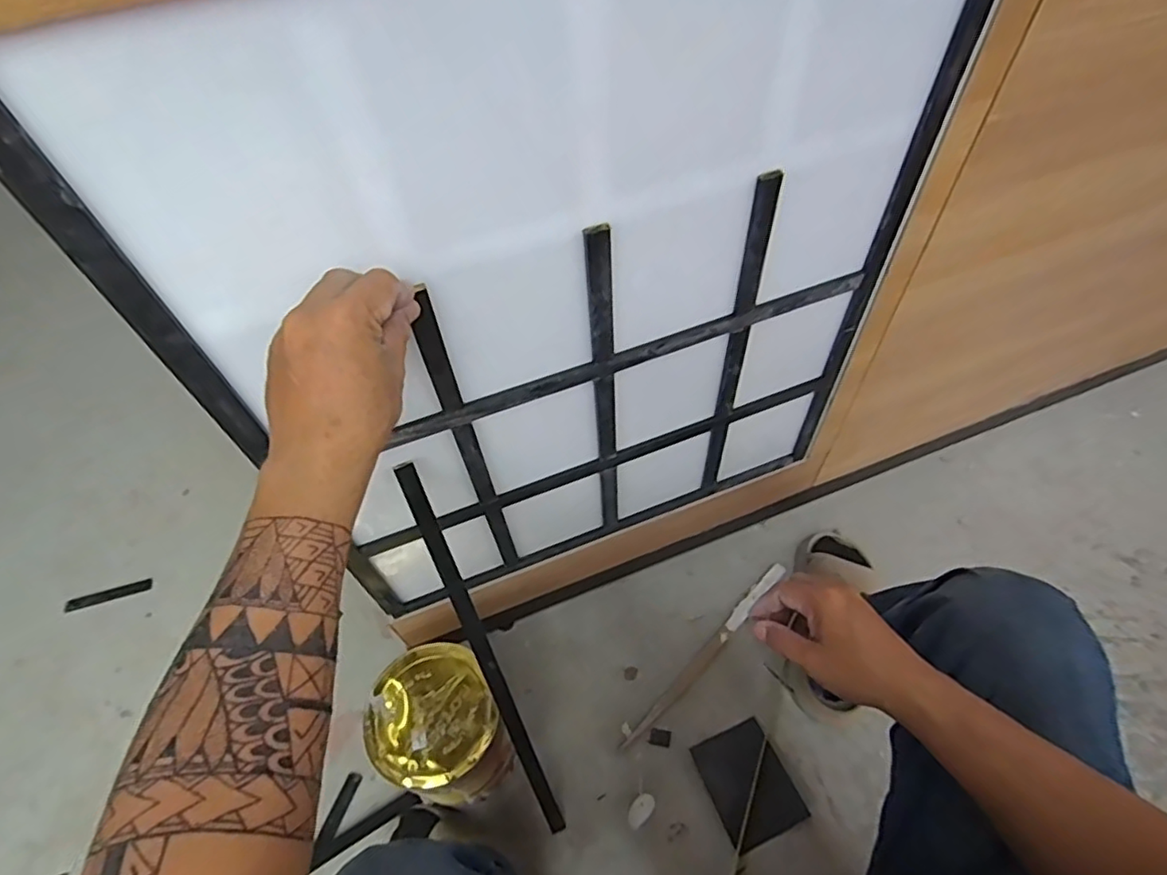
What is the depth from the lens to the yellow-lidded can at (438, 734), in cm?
80.3
